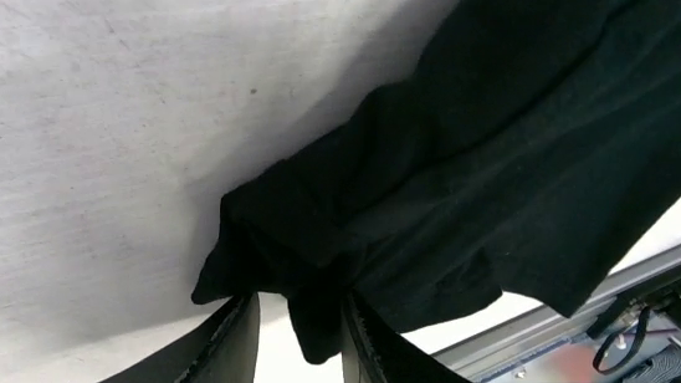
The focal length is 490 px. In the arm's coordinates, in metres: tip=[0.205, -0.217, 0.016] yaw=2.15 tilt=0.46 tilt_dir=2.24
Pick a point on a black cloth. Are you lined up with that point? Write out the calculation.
Black cloth: at (551, 121)
Going straight down, the gripper lands at: (299, 295)
Error right in the picture ≈ 0.068 m
Error up in the picture ≈ 0.049 m
Picture right, in the arm's axes = (cos(yaw), sin(yaw)) = (cos(2.15), sin(2.15)) = (-0.547, 0.837)
Picture up, in the arm's axes = (-sin(yaw), cos(yaw)) = (-0.837, -0.547)
Move = error right * picture right + error up * picture up = 0.068 * (-0.547, 0.837) + 0.049 * (-0.837, -0.547) = (-0.078, 0.030) m
Target = tip + move = (0.205, -0.217) + (-0.078, 0.030) = (0.127, -0.187) m
Length of the move = sqrt((-0.078)^2 + 0.030^2) = 0.084 m
Lined up (within 0.02 m)? 0.084 >= 0.02, so no
